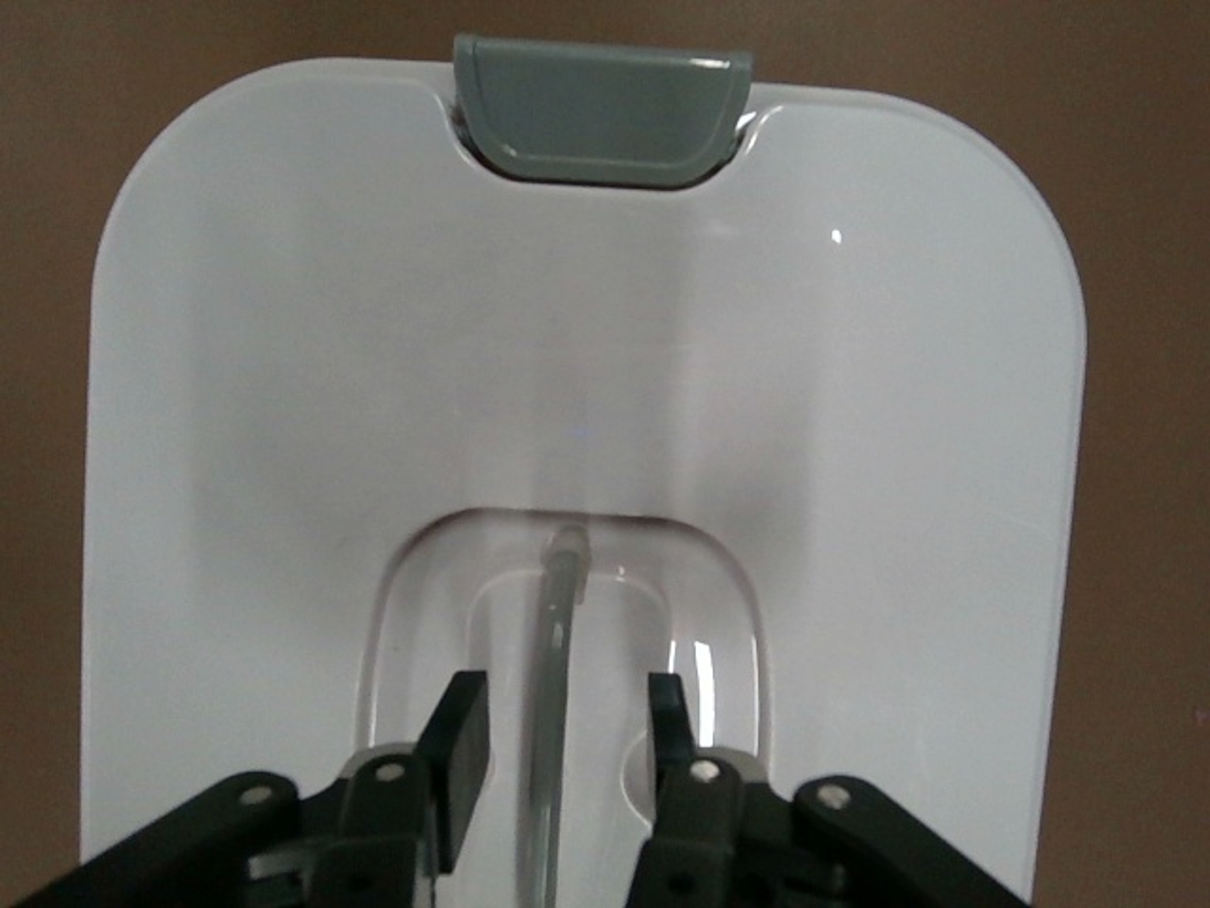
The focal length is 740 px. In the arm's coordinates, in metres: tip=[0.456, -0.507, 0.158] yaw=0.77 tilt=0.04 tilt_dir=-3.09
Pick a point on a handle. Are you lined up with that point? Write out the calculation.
Handle: at (553, 663)
Going straight down, the gripper lands at: (567, 729)
Offset right in the picture ~ -0.002 m
Offset up in the picture ~ 0.015 m
Picture right, in the arm's axes = (cos(yaw), sin(yaw)) = (cos(0.77), sin(0.77)) = (0.718, 0.696)
Picture up, in the arm's axes = (-sin(yaw), cos(yaw)) = (-0.696, 0.718)
Move = offset right * picture right + offset up * picture up = -0.002 * (0.718, 0.696) + 0.015 * (-0.696, 0.718) = (-0.012, 0.009) m
Target = tip + move = (0.456, -0.507) + (-0.012, 0.009) = (0.444, -0.498) m
Distance to move = sqrt((-0.012)**2 + 0.009**2) = 0.015 m
Lined up (within 0.02 m)? 0.015 < 0.02, so yes
